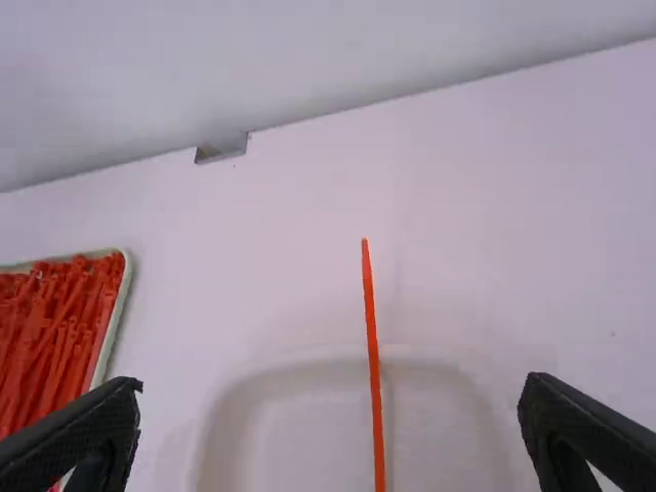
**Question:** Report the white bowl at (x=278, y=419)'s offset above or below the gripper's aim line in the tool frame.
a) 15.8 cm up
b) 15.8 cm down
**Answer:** b

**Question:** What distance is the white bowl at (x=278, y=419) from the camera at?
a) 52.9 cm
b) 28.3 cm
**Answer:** b

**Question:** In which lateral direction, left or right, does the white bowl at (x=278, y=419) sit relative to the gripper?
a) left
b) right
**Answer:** a

